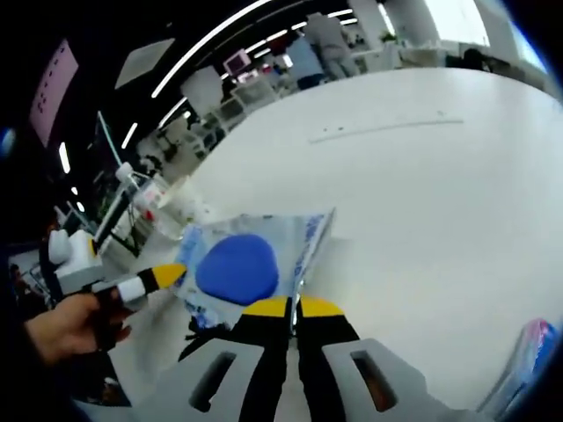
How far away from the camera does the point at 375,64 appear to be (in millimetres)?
1813

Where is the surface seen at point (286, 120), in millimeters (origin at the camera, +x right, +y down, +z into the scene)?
(-12, -269, 488)

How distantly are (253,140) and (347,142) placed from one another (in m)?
0.309

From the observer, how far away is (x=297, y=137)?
1.203 feet

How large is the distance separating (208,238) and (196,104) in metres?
5.509

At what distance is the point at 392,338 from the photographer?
0.302 ft

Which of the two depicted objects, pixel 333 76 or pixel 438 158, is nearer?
pixel 438 158

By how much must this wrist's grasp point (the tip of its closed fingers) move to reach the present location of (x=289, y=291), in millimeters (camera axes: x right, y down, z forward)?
(-12, 3, 5)

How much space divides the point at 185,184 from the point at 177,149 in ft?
17.678

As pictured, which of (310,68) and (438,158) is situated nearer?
(438,158)

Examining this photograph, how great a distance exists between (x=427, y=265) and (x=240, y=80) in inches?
141.02

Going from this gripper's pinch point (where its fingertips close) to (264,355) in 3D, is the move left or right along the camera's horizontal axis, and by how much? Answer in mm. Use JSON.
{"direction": "left", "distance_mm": 21}

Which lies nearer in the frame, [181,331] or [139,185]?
[181,331]

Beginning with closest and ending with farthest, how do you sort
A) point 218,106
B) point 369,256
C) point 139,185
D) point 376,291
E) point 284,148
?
point 376,291, point 369,256, point 139,185, point 284,148, point 218,106

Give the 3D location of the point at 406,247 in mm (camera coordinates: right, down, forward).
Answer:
(96, 27, 131)

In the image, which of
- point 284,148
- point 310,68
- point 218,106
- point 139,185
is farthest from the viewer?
point 218,106

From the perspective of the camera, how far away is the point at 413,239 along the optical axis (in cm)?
13.1

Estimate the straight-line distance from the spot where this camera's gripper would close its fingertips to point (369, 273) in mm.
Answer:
52

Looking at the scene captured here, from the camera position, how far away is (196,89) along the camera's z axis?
3818mm

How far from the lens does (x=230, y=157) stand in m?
0.479

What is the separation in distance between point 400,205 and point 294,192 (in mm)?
135

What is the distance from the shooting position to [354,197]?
193 mm

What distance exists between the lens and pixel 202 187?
1.409 ft

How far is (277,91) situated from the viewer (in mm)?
2044

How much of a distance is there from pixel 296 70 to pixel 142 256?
2481 mm

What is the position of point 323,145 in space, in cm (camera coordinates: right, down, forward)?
(5.5, -11.7, 29.7)

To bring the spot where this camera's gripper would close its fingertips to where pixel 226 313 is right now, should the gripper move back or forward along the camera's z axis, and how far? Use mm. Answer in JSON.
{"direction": "forward", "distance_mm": 20}
